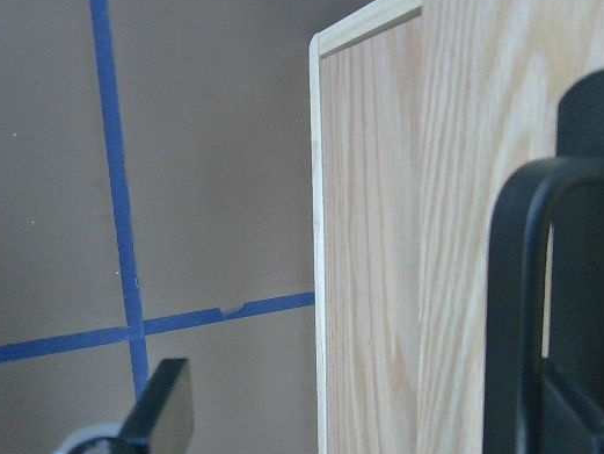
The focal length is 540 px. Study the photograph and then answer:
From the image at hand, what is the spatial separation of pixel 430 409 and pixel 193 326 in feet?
0.537

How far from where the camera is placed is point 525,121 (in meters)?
0.186

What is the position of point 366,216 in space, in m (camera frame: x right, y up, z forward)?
(0.036, 0.006, 0.302)

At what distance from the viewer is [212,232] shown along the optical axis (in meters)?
0.347

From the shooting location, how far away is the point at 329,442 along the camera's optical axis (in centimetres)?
37.1

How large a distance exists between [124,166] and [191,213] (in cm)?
4.8

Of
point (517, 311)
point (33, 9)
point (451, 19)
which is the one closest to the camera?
point (517, 311)

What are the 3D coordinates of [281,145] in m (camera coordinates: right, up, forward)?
(-0.014, 0.053, 0.358)

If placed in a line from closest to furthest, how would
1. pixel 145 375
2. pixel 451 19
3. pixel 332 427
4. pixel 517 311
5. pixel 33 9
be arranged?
pixel 517 311, pixel 451 19, pixel 33 9, pixel 145 375, pixel 332 427

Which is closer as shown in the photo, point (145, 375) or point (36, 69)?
point (36, 69)

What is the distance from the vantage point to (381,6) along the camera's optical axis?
0.273 metres

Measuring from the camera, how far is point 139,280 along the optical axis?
13.10 inches

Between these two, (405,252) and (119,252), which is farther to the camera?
(119,252)

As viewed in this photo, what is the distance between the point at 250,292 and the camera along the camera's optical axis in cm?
36.1

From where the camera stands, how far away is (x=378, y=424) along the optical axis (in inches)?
12.05

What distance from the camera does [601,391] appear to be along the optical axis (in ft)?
0.470

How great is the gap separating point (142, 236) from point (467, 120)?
206 mm

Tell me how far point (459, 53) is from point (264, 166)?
6.57 inches

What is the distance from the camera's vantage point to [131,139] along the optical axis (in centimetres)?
32.2

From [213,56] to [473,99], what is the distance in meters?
0.182

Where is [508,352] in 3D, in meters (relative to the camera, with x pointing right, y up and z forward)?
(0.051, -0.031, 0.131)

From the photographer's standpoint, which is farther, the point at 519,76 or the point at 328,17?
the point at 328,17

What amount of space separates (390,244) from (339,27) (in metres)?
0.133
